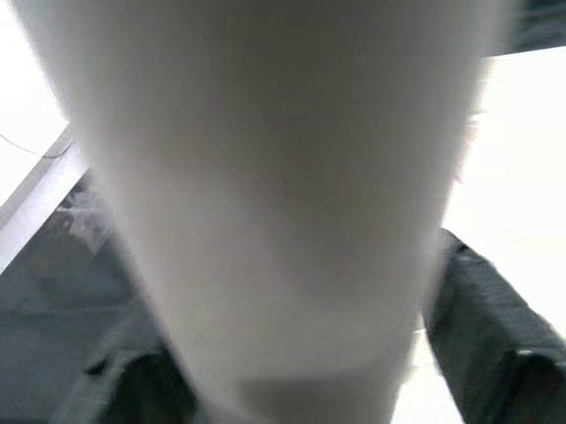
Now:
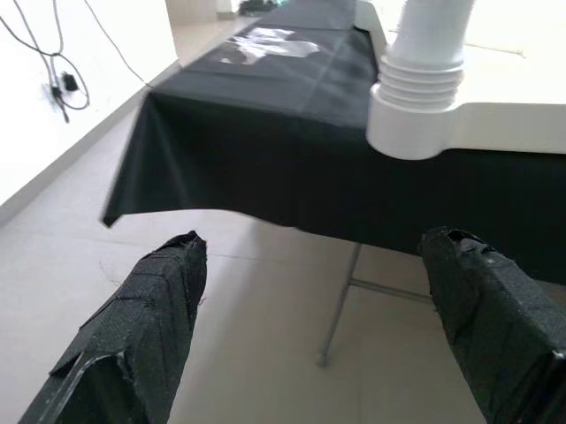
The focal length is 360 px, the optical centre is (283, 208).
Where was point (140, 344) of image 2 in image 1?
on the gripper
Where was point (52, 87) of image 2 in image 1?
out of view
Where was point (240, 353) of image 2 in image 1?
out of view
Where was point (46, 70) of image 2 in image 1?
out of view
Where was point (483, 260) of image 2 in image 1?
on the gripper
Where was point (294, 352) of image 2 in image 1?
out of view
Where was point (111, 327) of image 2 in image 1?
on the gripper
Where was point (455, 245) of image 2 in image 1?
on the gripper
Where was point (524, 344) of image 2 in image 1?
on the gripper
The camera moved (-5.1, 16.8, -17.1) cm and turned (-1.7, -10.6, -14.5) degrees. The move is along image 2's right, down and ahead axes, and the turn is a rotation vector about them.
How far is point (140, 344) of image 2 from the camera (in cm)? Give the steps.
Same point in image 1: it moves with the camera, so can't triangulate
Estimated depth ≈ 6.3 cm
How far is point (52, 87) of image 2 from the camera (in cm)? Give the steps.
Same point in image 1: out of view, so can't triangulate
Estimated depth ≈ 143.0 cm
